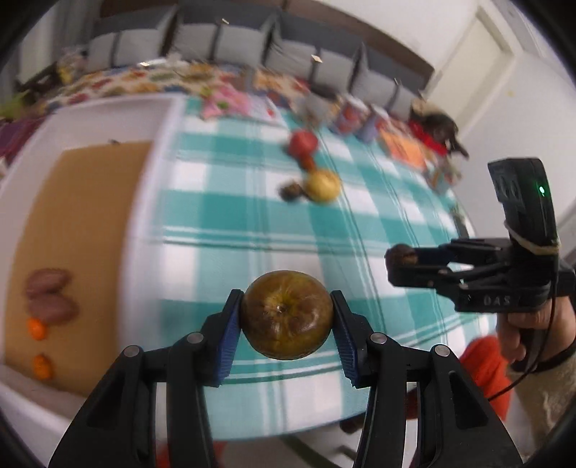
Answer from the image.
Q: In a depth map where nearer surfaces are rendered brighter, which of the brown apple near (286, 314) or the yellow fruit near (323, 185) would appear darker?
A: the yellow fruit
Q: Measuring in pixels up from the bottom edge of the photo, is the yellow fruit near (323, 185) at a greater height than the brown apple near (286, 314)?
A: yes
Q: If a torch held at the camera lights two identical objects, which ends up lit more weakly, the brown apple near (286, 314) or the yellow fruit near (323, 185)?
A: the yellow fruit
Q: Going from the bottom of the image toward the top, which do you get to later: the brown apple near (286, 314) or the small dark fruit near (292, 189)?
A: the small dark fruit
